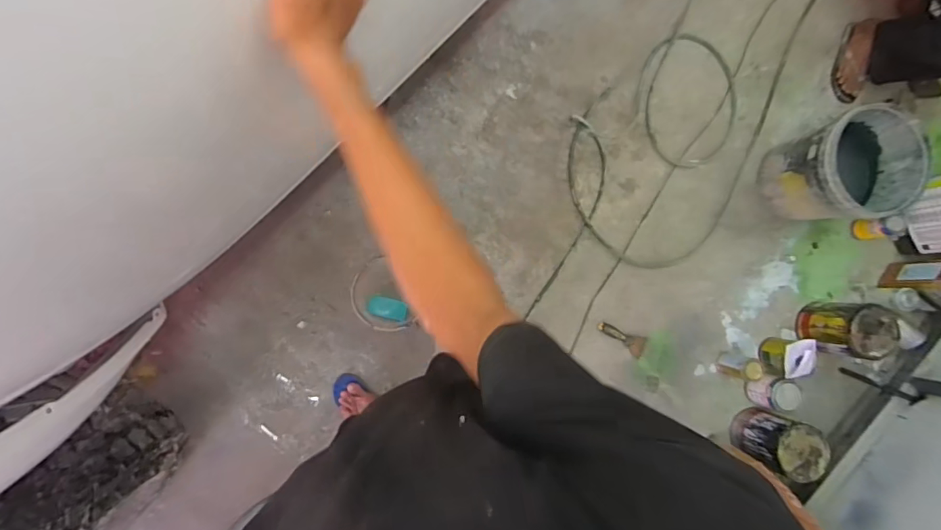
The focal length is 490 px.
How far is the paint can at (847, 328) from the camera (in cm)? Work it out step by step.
Edge pixels: (795, 320), (901, 337)
Physical span ≈ 33.5 cm
Apparent span = √((901 - 795)² + (337 - 320)²) = 107 px
Distance = focal length × physical span / apparent span = 490 × 33.5 / 107 = 153.4 cm
